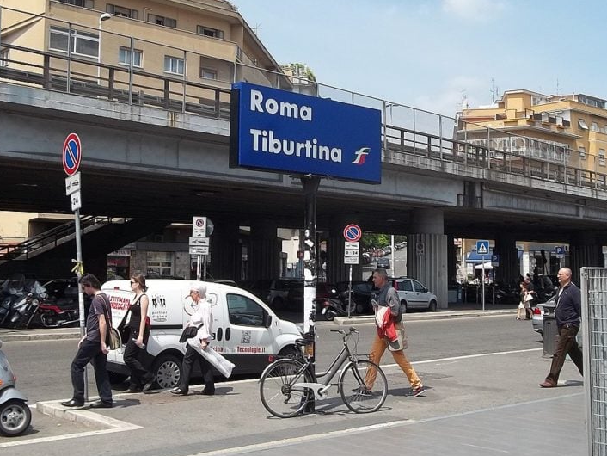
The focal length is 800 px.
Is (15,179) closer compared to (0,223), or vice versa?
(15,179)

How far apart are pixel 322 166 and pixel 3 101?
11194 millimetres

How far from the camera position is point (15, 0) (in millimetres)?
48080

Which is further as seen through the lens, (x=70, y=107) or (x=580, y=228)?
(x=580, y=228)

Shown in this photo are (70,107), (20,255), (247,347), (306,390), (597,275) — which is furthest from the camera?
(20,255)

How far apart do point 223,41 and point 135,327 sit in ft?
138

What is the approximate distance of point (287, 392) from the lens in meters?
9.60

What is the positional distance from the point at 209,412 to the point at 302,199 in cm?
2353

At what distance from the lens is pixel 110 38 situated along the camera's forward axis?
73.9 ft

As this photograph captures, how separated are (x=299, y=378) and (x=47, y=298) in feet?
51.5

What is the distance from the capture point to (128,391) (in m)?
11.6

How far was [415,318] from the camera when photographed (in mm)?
31461

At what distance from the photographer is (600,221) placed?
47.7 metres

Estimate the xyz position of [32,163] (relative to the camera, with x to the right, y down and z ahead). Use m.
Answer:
(-7.44, -1.76, 21.78)

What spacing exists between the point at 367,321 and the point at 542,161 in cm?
1537

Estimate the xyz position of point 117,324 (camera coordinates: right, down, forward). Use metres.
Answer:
(-2.64, 1.37, 11.35)

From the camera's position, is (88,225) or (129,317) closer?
(129,317)

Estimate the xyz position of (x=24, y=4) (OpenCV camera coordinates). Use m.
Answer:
(-16.56, -13.24, 46.80)

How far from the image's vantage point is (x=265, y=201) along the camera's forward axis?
33.8 metres

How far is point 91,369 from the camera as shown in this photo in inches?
538

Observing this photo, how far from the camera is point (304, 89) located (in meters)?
21.4

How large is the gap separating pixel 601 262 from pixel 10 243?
136ft

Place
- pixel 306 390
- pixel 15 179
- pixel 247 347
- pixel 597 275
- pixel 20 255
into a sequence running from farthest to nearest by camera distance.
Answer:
pixel 20 255 > pixel 15 179 > pixel 247 347 > pixel 306 390 > pixel 597 275
